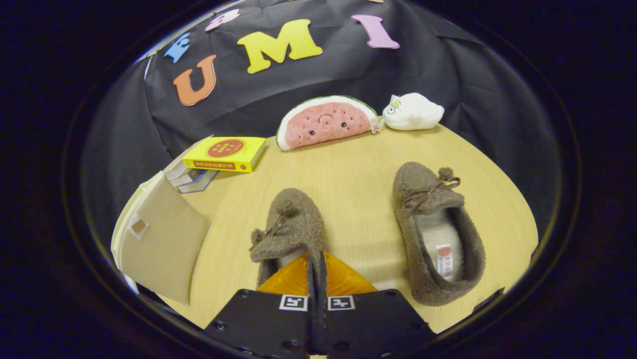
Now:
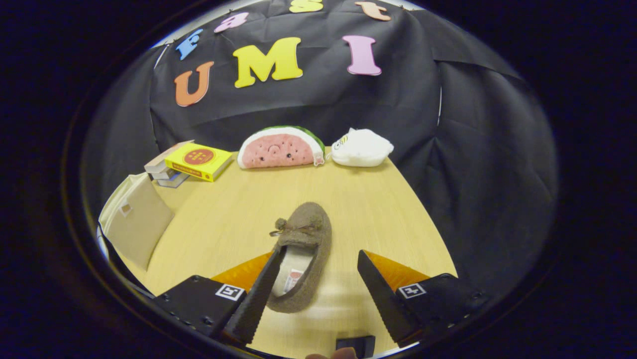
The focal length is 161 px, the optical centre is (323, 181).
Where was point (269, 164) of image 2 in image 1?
[320, 138]
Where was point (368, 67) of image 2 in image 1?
[386, 41]
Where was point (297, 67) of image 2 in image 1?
[315, 45]
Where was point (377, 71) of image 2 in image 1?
[395, 44]
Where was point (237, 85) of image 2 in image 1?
[250, 70]
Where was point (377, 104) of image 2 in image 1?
[403, 74]
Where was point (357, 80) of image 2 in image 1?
[379, 53]
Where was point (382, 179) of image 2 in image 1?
[445, 139]
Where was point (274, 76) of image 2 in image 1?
[292, 56]
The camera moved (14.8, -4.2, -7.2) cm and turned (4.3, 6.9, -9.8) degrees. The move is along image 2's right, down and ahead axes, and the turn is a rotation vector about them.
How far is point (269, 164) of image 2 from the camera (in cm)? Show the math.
In image 1: (320, 138)
Lens distortion: too large to triangulate
Estimated depth ≈ 53.6 cm
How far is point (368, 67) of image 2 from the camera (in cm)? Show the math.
In image 1: (386, 41)
Lens distortion: too large to triangulate
Estimated depth ≈ 56.3 cm
